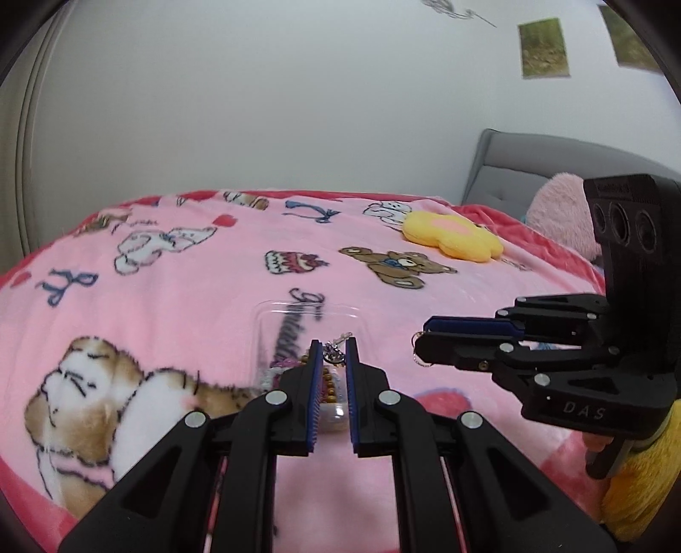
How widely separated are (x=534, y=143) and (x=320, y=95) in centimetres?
116.3

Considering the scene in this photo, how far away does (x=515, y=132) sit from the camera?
3.706 feet

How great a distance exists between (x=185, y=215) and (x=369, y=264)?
0.59 meters

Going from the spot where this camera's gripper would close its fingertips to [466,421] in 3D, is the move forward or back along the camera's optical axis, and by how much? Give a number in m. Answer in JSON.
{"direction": "back", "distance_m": 0.067}

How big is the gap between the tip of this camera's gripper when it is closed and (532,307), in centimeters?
12.9

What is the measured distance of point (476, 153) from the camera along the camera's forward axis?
1345 millimetres

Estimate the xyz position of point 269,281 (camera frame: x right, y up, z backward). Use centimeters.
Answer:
(-10.4, 0.6, -39.1)

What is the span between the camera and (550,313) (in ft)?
0.38

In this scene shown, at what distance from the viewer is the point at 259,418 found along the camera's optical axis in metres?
0.07

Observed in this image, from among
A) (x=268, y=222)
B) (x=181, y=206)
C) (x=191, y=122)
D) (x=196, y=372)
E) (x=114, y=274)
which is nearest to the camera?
(x=196, y=372)

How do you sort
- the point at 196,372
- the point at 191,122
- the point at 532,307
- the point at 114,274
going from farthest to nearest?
the point at 191,122, the point at 114,274, the point at 196,372, the point at 532,307

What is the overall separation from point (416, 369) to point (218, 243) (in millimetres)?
453

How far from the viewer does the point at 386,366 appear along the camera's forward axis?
0.27 metres

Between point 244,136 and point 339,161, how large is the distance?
506mm

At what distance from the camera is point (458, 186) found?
1.44 meters

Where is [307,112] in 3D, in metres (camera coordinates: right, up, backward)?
(-0.145, 0.852, -1.079)

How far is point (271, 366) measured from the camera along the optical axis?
248mm

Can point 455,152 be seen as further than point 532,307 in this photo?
Yes

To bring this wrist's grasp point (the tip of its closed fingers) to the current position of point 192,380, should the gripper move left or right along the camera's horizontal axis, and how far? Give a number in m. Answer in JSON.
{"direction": "left", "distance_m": 0.137}

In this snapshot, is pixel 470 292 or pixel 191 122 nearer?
pixel 470 292

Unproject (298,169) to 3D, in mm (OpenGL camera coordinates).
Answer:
(-195, 585, -1213)

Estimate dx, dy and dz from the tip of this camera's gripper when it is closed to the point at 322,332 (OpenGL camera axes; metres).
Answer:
(-0.017, -0.020, -0.175)

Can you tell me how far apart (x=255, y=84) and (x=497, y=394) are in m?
1.43

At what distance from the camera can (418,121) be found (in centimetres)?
119.8

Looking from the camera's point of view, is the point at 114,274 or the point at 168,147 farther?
the point at 168,147

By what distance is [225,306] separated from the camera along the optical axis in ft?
1.05

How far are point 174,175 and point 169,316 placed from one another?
117.3cm
